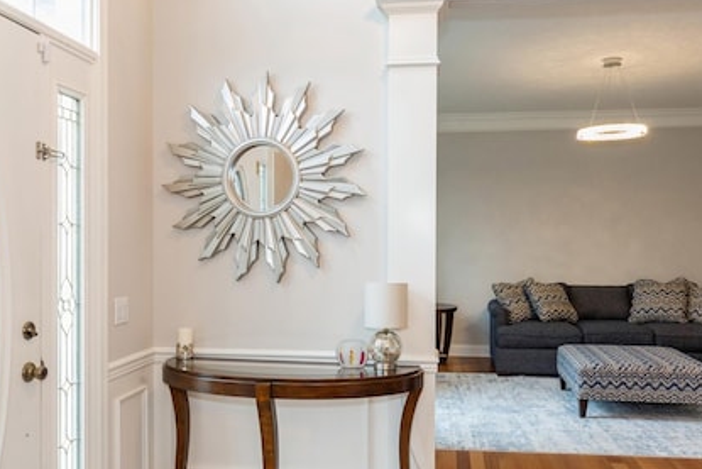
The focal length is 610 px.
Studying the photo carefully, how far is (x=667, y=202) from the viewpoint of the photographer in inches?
289

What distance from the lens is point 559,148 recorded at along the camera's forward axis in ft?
24.7

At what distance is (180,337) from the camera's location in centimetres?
302

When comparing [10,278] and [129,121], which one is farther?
[129,121]

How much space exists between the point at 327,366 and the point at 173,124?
145 centimetres

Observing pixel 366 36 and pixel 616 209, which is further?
pixel 616 209

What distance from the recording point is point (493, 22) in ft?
14.2

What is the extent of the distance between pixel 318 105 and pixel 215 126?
1.73ft

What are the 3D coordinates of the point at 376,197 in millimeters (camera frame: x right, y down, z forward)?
(124, -181, 3005)

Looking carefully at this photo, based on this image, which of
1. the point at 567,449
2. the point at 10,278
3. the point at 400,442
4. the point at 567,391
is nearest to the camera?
the point at 10,278

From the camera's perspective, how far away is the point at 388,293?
2725 mm

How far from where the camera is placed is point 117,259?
281 cm

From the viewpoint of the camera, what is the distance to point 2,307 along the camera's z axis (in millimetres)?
2109

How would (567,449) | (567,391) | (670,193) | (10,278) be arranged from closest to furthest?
(10,278), (567,449), (567,391), (670,193)

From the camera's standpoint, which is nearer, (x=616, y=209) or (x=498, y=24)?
(x=498, y=24)

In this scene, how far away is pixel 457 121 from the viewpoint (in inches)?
299

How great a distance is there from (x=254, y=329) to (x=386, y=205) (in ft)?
2.98

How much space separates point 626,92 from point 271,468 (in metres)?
5.53

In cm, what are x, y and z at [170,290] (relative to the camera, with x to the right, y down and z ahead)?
(-93, 29, 315)

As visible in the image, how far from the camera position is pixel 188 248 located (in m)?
3.14

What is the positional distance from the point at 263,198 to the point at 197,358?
86cm

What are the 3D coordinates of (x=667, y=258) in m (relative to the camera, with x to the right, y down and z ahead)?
(3.80, 0.29, 7.32)

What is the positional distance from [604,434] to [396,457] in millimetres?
2285
